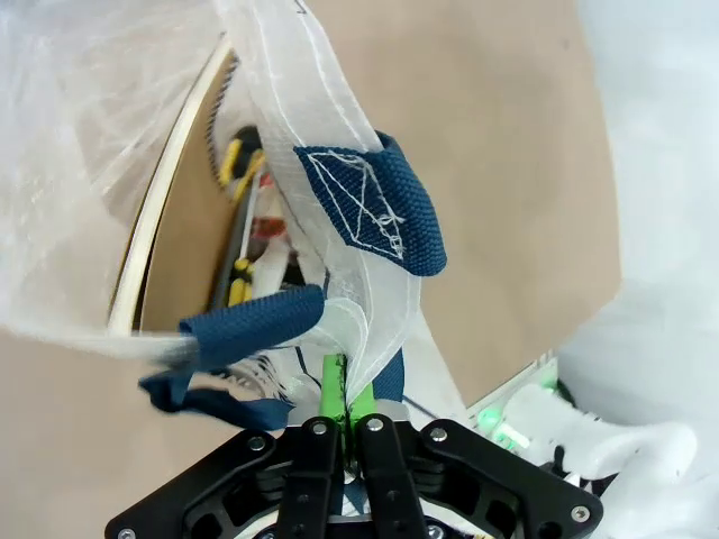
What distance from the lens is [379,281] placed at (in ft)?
0.42

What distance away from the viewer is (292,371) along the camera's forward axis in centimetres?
14.1

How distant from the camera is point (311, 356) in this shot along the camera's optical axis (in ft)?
0.46

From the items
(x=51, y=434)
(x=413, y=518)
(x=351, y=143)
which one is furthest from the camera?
(x=51, y=434)

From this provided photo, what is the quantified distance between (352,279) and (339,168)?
0.04m

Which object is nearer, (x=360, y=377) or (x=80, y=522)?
(x=360, y=377)

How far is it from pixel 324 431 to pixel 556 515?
0.207ft

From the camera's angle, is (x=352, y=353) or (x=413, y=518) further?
(x=352, y=353)

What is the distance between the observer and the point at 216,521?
85 mm

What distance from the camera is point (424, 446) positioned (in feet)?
0.33

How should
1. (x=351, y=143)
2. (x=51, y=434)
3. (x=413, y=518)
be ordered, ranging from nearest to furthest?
(x=413, y=518) → (x=351, y=143) → (x=51, y=434)

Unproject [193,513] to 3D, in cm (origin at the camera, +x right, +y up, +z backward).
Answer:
(-4.0, -5.2, -7.9)

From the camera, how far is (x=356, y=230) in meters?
0.12

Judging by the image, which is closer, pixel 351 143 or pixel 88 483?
pixel 351 143

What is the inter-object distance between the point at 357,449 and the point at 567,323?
590mm

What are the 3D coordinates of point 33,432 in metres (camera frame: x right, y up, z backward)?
(-0.311, -0.132, -0.268)

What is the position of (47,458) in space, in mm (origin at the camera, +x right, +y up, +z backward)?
(-307, -162, -279)

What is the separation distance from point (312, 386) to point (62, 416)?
0.31m

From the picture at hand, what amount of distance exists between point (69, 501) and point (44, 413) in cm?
10.3

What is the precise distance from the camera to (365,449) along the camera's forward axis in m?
0.10

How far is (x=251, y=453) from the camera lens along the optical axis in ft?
0.32

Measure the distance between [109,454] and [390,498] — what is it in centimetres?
35.7

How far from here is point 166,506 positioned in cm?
7.7
